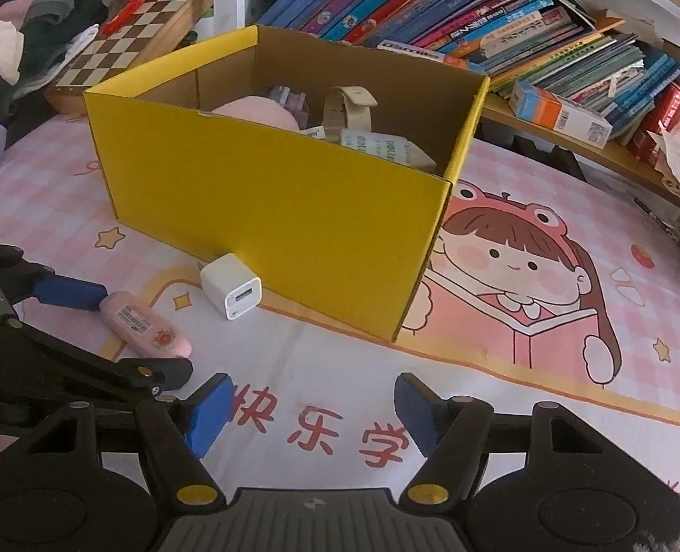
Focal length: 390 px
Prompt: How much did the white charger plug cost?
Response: I can't tell its price from the photo.

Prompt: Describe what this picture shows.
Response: Black robot grippers with blue tips are over a table with a cartoon-printed cover, where a yellow box of small items, a white charger plug and a pink tube can be seen in front of a shelf of books.

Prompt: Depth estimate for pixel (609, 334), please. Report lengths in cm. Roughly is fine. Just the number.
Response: 27

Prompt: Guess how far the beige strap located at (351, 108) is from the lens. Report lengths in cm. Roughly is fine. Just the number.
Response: 30

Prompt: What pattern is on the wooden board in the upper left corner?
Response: A brown and cream checkered pattern

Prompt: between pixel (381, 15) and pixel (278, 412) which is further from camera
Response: pixel (381, 15)

